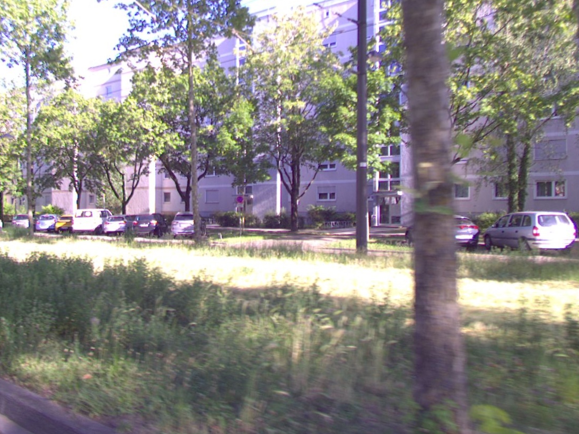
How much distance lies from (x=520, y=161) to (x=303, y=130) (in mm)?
14151

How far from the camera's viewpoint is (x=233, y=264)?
13588 mm

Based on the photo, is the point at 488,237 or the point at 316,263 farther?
the point at 488,237

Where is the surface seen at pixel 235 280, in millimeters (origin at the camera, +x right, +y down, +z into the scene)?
(-1084, 1208, 10434)

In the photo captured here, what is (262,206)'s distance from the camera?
5086 cm

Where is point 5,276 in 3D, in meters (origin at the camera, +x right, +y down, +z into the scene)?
(-3.78, 0.78, 6.73)

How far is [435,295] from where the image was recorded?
847cm

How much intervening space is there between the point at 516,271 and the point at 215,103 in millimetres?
30558

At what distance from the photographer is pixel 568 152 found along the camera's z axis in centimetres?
3851

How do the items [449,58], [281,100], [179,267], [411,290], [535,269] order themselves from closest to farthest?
[449,58] → [411,290] → [535,269] → [179,267] → [281,100]

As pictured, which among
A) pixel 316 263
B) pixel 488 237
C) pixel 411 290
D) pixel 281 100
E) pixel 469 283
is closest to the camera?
pixel 411 290

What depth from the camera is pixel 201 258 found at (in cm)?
1550

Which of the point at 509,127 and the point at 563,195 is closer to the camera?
the point at 509,127

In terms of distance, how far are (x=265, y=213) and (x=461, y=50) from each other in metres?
47.9

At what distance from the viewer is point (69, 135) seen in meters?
46.6

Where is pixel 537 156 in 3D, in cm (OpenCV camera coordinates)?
(1748, -425, 3956)

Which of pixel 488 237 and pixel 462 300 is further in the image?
pixel 488 237

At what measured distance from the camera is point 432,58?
10.5 ft

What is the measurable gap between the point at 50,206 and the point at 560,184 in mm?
64312

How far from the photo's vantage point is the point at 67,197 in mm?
68838

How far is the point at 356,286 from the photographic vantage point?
949 cm

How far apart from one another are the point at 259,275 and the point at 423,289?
325cm

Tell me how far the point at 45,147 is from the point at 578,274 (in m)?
48.3
